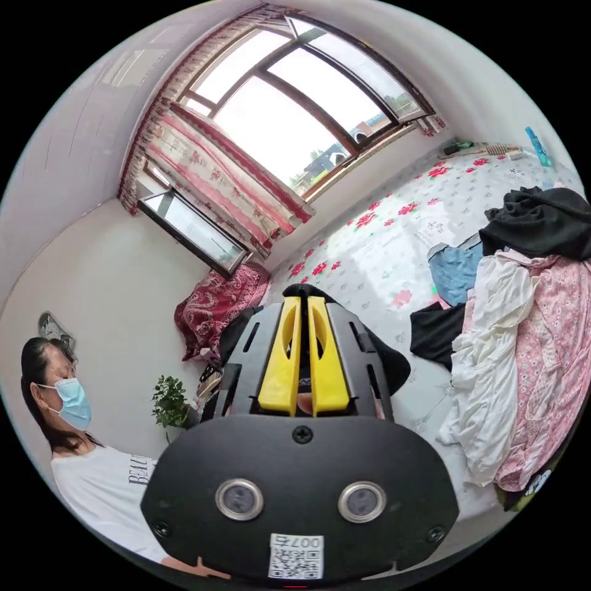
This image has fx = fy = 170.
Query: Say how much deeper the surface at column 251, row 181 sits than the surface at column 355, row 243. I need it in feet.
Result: 1.2 feet, approximately.
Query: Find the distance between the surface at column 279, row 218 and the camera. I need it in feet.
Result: 6.1 feet from the camera.
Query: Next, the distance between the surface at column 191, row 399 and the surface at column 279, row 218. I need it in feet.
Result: 7.5 feet
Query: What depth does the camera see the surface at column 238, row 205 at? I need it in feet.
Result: That's 6.2 feet.
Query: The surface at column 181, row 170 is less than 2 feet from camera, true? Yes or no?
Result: no
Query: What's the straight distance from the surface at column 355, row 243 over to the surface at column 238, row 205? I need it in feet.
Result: I get 5.0 feet.
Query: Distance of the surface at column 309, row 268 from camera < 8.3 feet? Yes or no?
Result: yes
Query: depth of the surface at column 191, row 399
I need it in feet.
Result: The surface at column 191, row 399 sits about 5.0 feet away.
